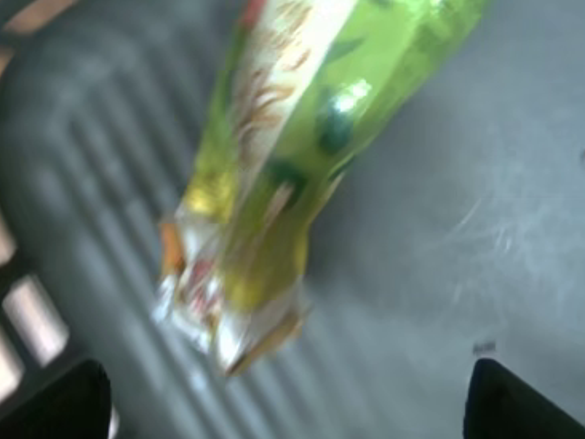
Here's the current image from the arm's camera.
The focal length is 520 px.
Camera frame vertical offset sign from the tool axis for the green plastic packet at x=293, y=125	Up
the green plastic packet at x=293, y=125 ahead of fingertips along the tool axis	35 mm
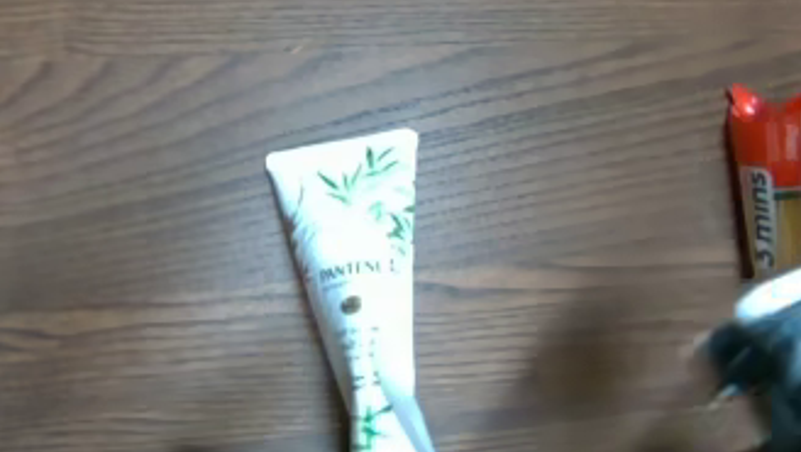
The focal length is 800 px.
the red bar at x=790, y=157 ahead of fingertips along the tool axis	291 mm
